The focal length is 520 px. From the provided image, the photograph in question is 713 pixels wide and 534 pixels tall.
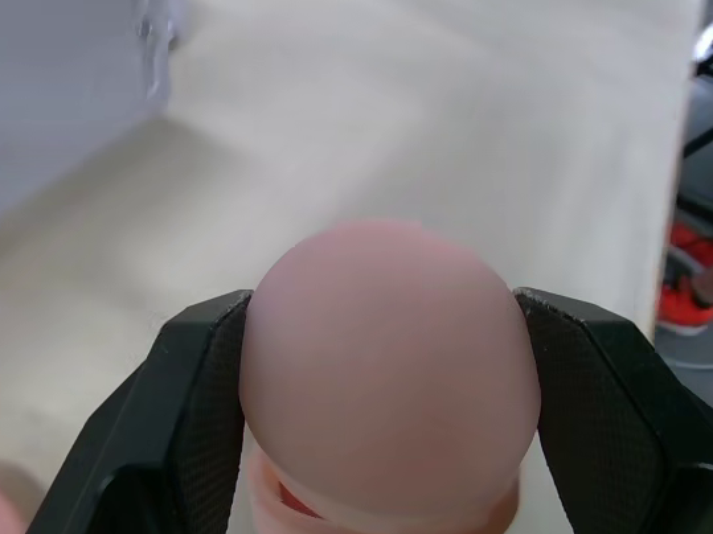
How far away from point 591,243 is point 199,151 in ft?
0.60

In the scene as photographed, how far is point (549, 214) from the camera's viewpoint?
0.823 ft

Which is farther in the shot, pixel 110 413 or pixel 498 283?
pixel 498 283

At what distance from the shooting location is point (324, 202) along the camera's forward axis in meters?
0.23

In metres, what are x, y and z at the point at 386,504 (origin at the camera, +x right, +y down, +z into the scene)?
(0.004, 0.034, 0.076)

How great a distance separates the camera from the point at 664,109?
34.8 centimetres

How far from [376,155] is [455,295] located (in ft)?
0.57

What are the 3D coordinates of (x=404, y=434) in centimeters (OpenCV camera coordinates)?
(0.7, 2.5, 7.9)

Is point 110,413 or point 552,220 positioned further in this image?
point 552,220

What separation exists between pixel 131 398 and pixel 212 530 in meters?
0.02

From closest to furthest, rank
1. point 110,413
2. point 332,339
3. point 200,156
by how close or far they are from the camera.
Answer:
point 110,413
point 332,339
point 200,156

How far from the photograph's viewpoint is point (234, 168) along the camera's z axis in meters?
0.23

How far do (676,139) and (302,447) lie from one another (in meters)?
0.34

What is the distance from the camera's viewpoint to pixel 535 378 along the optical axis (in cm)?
8.9

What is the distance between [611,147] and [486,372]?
0.869 feet

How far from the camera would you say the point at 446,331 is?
86 millimetres

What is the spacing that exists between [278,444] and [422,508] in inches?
0.91

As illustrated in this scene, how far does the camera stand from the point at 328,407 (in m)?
0.08

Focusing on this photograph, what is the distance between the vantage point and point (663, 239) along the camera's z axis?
0.838 ft

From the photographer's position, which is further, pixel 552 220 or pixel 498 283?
pixel 552 220

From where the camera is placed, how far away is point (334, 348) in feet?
0.28

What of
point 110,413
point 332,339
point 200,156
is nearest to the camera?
point 110,413

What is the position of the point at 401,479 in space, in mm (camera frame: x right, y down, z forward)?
(7, 31, 77)
